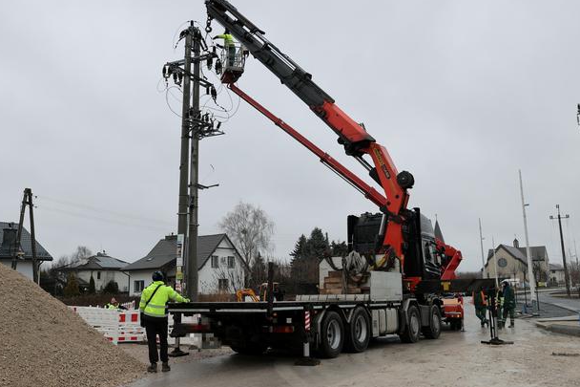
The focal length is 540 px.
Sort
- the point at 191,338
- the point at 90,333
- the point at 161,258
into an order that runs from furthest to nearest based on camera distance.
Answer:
the point at 161,258 → the point at 191,338 → the point at 90,333

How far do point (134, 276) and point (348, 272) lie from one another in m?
39.8

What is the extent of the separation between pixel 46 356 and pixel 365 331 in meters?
6.97

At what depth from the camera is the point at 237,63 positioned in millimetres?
16065

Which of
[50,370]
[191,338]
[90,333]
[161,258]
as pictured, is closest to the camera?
[50,370]

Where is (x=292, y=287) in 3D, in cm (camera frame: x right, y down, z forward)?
(7, 282, 1641)

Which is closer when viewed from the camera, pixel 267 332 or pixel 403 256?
pixel 267 332

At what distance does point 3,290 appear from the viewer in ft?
31.8

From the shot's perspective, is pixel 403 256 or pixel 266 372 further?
pixel 403 256

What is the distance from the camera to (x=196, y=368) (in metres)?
10.4

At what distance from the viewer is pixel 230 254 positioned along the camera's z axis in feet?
164

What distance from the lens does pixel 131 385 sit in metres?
8.76

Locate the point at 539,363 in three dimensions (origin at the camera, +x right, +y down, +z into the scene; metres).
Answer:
(4.81, 3.27, 10.52)

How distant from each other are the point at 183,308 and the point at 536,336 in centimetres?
1102

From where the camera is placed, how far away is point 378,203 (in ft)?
53.0

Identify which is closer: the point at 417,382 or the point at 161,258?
the point at 417,382

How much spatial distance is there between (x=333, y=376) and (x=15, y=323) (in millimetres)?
5340

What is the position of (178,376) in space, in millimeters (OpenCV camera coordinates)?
(-1924, 3170, 9435)

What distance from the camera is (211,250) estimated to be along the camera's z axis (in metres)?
46.9

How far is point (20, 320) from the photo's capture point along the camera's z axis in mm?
9076

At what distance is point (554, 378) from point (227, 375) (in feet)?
17.8

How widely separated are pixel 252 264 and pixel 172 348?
41940 mm

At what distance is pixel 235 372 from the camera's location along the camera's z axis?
981 centimetres
